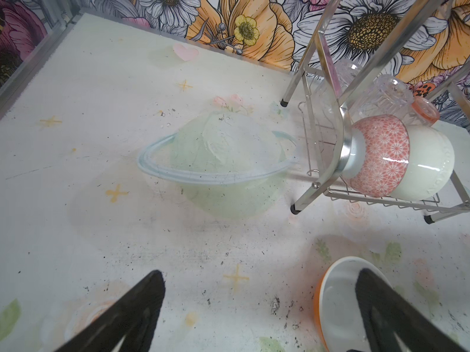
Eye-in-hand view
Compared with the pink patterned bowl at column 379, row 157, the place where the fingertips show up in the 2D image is lower.
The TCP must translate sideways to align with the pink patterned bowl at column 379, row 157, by 15.1 cm to the right.
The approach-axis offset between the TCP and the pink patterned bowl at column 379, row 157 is 16.6 cm.
